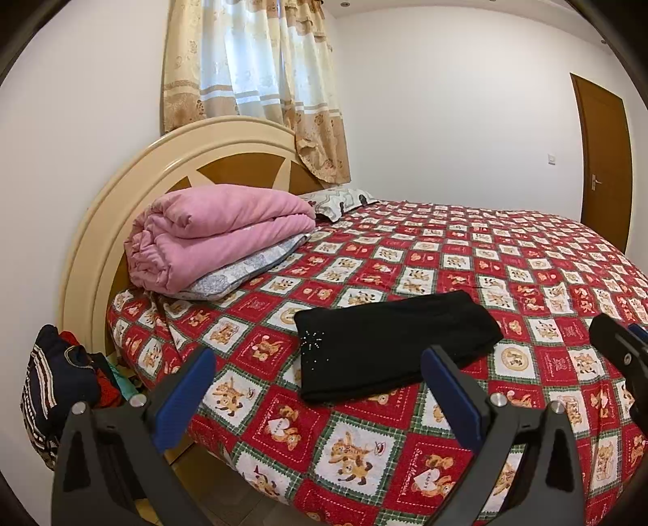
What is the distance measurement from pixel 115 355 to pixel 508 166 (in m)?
2.92

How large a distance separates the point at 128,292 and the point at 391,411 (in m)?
0.77

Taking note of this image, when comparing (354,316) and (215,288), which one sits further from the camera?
(215,288)

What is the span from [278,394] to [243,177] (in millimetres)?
1004

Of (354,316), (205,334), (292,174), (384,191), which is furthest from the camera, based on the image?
(384,191)

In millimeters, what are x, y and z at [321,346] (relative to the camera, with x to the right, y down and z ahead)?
(6, 98, 338)

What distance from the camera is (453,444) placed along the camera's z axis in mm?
198

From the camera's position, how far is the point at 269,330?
42.8cm

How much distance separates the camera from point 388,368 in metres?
0.29

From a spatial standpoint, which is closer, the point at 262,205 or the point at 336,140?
the point at 262,205

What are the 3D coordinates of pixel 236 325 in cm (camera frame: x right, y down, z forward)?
(-15.2, 9.4, 44.6)

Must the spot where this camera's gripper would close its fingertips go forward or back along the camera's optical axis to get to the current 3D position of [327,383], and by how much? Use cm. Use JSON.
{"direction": "forward", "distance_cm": 15.5}

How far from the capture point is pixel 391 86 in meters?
1.74

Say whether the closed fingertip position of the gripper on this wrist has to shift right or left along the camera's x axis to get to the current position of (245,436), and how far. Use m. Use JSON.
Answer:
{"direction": "left", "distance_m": 0.090}

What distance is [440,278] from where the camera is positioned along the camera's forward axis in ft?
1.75

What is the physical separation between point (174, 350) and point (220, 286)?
174mm

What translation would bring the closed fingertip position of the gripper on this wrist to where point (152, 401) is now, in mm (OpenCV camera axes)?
(-57, 9, -67)

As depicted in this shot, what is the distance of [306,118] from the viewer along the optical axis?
1.42 m

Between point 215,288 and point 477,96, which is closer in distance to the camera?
point 215,288

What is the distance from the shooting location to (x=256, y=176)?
3.663 feet

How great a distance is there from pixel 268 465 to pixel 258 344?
20.9cm

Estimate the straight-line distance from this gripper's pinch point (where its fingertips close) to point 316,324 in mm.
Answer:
244

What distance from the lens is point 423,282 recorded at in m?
0.53

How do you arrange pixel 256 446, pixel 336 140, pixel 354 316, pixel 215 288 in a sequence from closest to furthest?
pixel 256 446
pixel 354 316
pixel 215 288
pixel 336 140

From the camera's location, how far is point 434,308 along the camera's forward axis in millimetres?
365

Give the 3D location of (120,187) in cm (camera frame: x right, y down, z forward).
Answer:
(-63.9, -28.8, 58.0)

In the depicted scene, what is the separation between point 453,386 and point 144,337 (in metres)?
0.59
